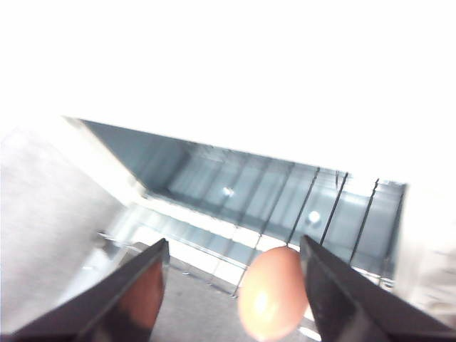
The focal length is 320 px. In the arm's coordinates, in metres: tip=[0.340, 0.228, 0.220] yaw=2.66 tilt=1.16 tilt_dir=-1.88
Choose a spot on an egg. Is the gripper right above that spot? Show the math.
Egg: at (279, 295)
Going straight down, the gripper lands at: (249, 265)
Error right in the image ≈ 0.012 m
Error up in the image ≈ -0.014 m
Image right, in the arm's axes = (cos(yaw), sin(yaw)) = (cos(2.66), sin(2.66)) = (-0.886, 0.463)
Image up, in the arm's axes = (-sin(yaw), cos(yaw)) = (-0.463, -0.886)
Move = error right · image right + error up · image up = 0.012 · (-0.886, 0.463) + (-0.014) · (-0.463, -0.886) = (-0.004, 0.018) m
Goal = tip + move = (0.340, 0.228) + (-0.004, 0.018) = (0.336, 0.246) m
Length of the move = √((-0.004)² + 0.018²) = 0.018 m
Lined up (within 0.02 m)? 0.018 < 0.02, so yes
